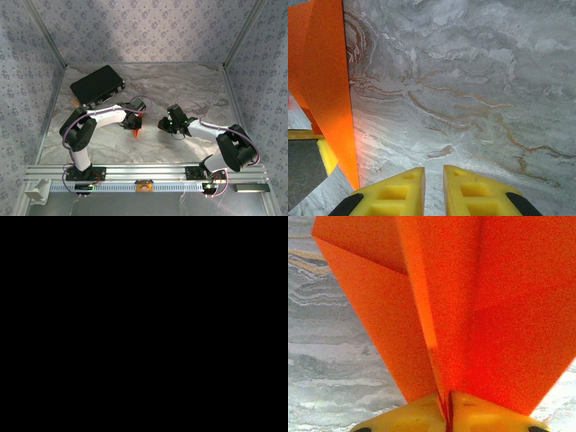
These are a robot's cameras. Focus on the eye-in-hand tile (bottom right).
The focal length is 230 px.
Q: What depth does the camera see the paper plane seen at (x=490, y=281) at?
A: 8.0 centimetres or so.
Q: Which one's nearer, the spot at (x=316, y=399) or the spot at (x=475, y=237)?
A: The spot at (x=475, y=237) is nearer the lens.
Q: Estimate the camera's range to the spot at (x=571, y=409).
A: Roughly 11.1 centimetres.
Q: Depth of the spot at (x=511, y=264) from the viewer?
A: Its depth is about 7.8 centimetres.
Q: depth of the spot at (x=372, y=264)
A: It's roughly 7.6 centimetres from the lens.
